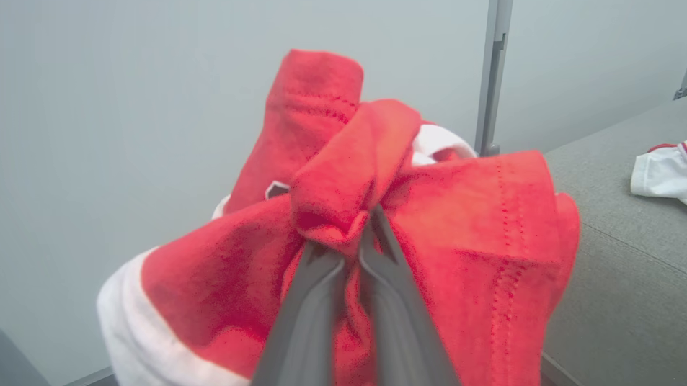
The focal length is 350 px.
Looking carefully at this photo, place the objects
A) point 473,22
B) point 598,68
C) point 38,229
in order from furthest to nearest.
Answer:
point 598,68 > point 473,22 > point 38,229

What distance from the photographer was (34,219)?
0.449m

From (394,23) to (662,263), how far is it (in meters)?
0.490

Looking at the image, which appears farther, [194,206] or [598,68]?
[598,68]

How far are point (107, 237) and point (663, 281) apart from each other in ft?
2.237

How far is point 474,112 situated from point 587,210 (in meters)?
0.408

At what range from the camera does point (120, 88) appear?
427 mm

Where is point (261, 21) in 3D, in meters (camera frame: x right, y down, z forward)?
(-0.113, -0.235, 0.467)

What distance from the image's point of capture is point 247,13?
0.454 metres

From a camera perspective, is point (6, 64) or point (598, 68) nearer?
point (6, 64)

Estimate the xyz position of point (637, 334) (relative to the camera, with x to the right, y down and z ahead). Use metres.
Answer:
(0.322, 0.157, 0.380)

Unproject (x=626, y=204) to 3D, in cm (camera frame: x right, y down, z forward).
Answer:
(34.5, 1.5, 41.6)

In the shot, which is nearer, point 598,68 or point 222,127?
point 222,127

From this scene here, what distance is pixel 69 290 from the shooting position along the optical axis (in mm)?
517

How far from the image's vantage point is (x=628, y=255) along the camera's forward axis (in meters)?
0.382

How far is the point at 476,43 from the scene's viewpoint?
690 millimetres

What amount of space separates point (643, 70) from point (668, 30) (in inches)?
5.39

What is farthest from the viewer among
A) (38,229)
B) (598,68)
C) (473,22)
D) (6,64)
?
(598,68)

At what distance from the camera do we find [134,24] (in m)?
0.400

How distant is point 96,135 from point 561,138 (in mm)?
1132

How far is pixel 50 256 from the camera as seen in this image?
1.578 feet

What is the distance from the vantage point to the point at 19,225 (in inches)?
17.48

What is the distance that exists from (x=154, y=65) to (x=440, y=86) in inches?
20.05
